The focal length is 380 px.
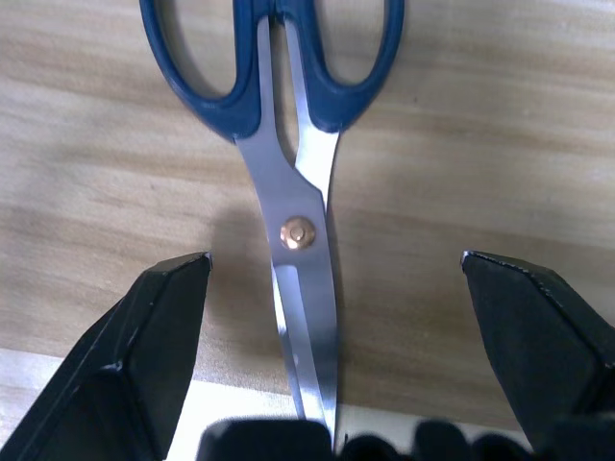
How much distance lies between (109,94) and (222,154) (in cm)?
4.3

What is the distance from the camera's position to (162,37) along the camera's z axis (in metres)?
0.12

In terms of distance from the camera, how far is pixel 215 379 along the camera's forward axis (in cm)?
11.1

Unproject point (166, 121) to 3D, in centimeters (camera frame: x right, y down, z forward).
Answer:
(-4.5, -3.6, 12.1)

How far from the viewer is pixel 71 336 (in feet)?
0.37

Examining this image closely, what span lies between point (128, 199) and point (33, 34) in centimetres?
6.6

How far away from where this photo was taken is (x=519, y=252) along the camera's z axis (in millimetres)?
118

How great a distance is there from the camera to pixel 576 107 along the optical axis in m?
0.12

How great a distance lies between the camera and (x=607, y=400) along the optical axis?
0.06m

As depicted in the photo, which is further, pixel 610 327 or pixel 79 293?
pixel 79 293

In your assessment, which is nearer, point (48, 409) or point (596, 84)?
point (48, 409)

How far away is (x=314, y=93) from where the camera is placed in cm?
11.5

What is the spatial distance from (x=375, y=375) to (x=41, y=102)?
0.14 metres

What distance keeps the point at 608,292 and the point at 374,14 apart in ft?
0.38

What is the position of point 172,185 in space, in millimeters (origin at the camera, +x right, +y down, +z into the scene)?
(-42, -15, 119)

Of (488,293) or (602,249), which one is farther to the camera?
(602,249)

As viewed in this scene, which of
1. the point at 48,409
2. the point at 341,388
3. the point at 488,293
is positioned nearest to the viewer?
the point at 48,409

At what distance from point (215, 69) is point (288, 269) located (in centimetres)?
7.0

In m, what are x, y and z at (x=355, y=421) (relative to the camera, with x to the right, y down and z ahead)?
(0.014, 0.055, 0.111)

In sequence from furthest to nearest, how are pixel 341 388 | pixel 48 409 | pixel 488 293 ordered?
pixel 341 388, pixel 488 293, pixel 48 409

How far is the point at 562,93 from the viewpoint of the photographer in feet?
0.41

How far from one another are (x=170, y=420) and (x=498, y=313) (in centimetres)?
7.5

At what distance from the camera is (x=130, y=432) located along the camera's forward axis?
6.6 cm
